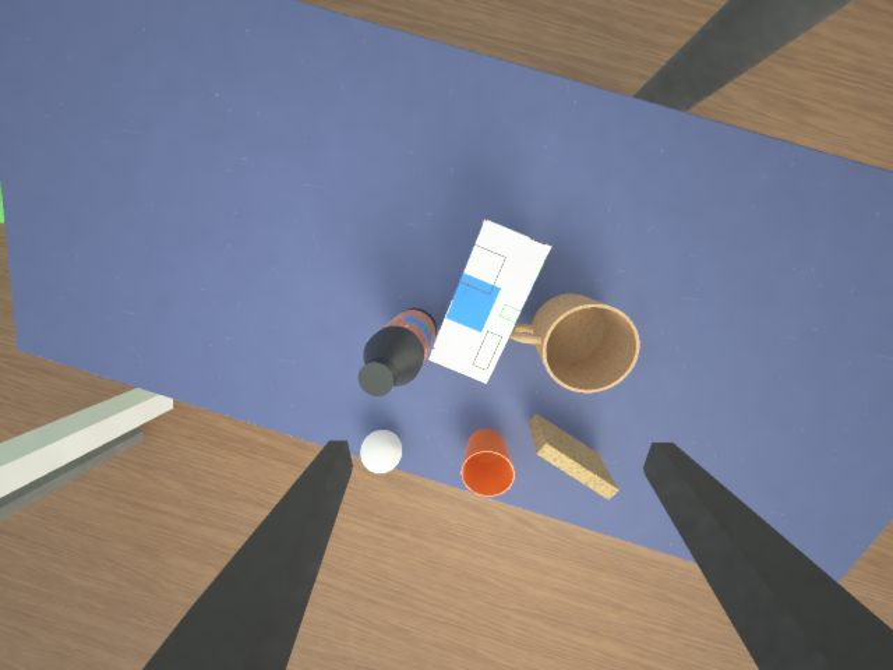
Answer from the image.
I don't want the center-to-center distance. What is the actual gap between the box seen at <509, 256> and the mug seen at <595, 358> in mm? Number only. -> 6
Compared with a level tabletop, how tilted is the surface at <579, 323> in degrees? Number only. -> 0
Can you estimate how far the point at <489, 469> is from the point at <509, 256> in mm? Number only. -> 309
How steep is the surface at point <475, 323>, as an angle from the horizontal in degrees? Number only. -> 0
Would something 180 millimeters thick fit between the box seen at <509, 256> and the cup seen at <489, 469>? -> no
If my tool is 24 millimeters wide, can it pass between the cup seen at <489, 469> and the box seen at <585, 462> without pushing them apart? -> yes
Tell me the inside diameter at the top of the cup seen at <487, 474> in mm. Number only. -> 64
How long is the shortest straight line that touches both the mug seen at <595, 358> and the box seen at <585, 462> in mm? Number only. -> 76
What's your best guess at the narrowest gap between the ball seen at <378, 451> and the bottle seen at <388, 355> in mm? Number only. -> 117
